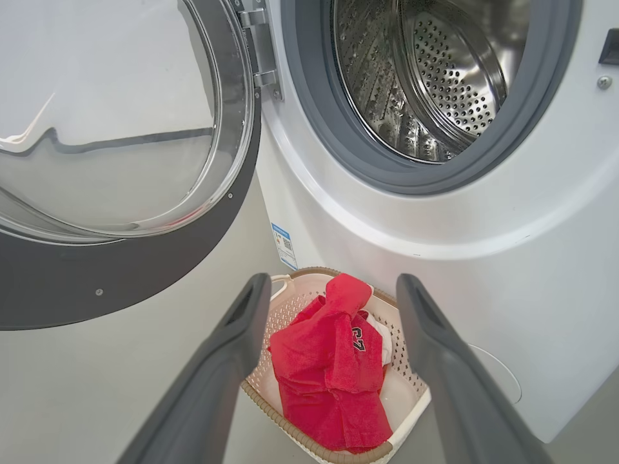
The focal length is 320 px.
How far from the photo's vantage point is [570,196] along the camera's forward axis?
0.23 metres

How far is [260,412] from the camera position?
18.25 inches

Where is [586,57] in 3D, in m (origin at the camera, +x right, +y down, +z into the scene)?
(0.184, -0.116, 0.192)

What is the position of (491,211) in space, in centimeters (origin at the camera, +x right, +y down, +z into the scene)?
(17.4, -1.9, 29.2)

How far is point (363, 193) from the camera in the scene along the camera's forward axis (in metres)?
0.42

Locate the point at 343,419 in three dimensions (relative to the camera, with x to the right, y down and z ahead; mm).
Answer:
(41, 219, 364)

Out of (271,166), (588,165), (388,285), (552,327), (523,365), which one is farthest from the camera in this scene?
(271,166)

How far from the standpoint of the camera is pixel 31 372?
571mm

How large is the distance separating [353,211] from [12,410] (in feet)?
2.11

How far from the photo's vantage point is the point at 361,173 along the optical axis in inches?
16.01

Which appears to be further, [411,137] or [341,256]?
[411,137]

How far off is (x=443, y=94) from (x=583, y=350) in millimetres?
511

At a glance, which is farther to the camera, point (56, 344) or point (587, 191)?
point (56, 344)

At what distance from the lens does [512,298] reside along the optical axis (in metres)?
0.30

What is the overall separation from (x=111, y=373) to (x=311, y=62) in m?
0.60

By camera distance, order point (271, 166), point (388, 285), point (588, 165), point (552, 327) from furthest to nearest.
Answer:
point (271, 166) > point (388, 285) > point (552, 327) > point (588, 165)

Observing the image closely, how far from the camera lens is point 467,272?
1.069ft

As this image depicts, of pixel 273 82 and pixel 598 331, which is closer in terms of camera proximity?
pixel 598 331

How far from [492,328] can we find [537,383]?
71mm

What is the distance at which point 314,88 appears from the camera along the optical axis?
42.1cm

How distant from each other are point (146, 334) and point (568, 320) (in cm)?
66.6

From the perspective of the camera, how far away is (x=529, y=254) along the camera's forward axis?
0.27 m

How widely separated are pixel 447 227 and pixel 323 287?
24.1 centimetres
